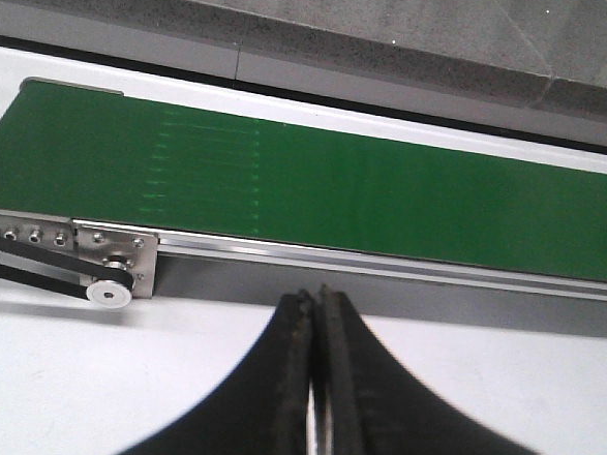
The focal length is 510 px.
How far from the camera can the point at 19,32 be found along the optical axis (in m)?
0.560

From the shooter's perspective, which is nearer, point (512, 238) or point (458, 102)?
point (512, 238)

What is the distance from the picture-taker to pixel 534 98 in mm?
629

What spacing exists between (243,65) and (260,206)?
0.285m

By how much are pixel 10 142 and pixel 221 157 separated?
147mm

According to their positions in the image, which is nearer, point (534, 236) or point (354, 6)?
point (534, 236)

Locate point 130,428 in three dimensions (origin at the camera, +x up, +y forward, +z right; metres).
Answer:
(-0.121, 0.313, -0.104)

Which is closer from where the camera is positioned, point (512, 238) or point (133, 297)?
point (133, 297)

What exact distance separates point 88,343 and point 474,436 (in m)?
0.329

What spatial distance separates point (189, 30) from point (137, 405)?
15.87 inches

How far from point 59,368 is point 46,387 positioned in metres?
0.013

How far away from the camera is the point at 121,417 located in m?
0.316

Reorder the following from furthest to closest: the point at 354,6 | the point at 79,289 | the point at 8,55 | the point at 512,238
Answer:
the point at 354,6, the point at 8,55, the point at 512,238, the point at 79,289

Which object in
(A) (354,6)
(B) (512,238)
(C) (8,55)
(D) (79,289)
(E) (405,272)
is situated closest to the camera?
(D) (79,289)

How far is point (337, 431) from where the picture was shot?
0.076m

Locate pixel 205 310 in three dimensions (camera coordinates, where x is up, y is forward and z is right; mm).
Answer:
(-62, 382, -73)

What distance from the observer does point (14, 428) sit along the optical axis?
299 mm

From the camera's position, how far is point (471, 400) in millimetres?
377

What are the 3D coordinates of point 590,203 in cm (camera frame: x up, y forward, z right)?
(2.3, 46.8, 26.5)

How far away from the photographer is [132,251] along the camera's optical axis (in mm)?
342

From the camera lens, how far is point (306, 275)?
429 millimetres

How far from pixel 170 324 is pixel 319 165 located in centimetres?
17.0

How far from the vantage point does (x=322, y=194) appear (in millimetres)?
395
